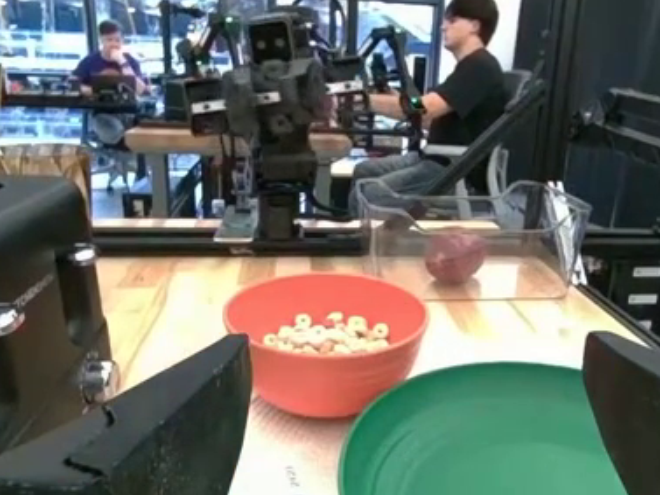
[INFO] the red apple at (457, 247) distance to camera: 0.64 m.
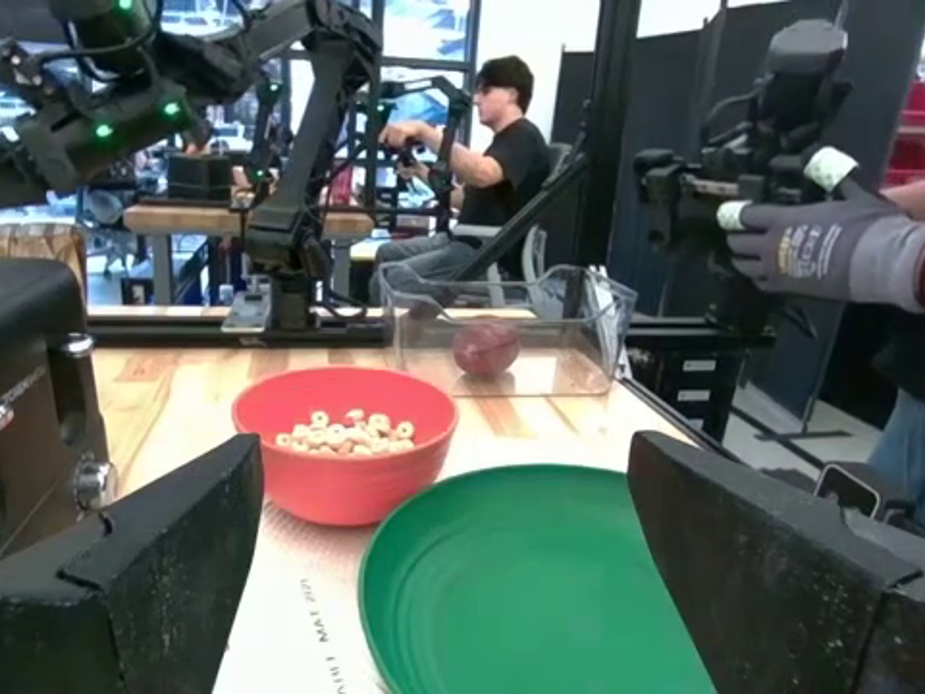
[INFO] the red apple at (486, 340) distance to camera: 0.64 m.
